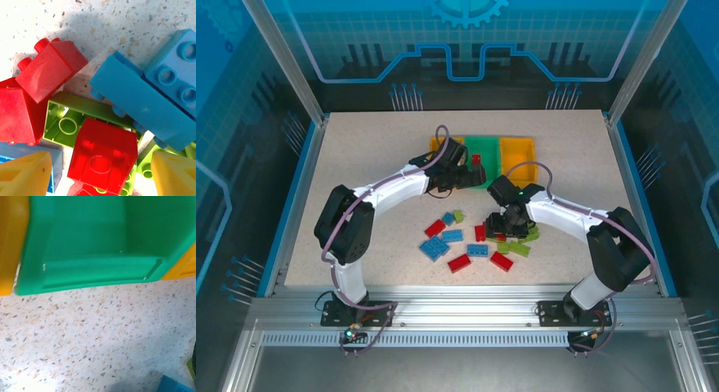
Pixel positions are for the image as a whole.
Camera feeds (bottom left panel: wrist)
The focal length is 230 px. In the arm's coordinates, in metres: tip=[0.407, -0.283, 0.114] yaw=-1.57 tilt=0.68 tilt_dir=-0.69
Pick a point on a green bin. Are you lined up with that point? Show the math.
Green bin: pixel (89, 273)
Going straight down, the gripper lands at: (23, 315)
Error right in the image ~ 0.035 m
Error up in the image ~ 0.032 m
Image right, in the arm's axes = (cos(yaw), sin(yaw)) = (cos(-1.57), sin(-1.57)) = (0.001, -1.000)
Image up, in the arm's axes = (-sin(yaw), cos(yaw)) = (1.000, 0.001)
Move = error right * image right + error up * image up = 0.035 * (0.001, -1.000) + 0.032 * (1.000, 0.001) = (0.032, -0.035) m
New position = tip + move = (0.407, -0.283) + (0.032, -0.035) = (0.439, -0.318) m
Distance to move = sqrt(0.032**2 + (-0.035)**2) = 0.047 m
Lined up (within 0.02 m)? 0.047 >= 0.02, so no
